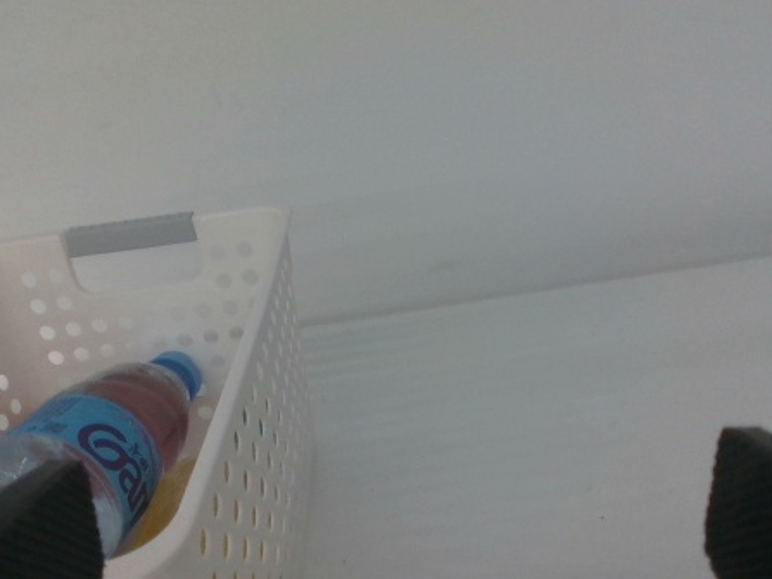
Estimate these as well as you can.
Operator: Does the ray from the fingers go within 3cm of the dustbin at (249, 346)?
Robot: no
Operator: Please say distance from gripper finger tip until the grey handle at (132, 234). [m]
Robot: 0.345m
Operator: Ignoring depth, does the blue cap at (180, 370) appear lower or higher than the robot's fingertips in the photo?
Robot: higher
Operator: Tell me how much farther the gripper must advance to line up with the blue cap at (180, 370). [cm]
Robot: 29.3cm
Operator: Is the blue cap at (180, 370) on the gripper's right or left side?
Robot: left
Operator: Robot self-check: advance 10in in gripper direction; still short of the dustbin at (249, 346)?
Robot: no
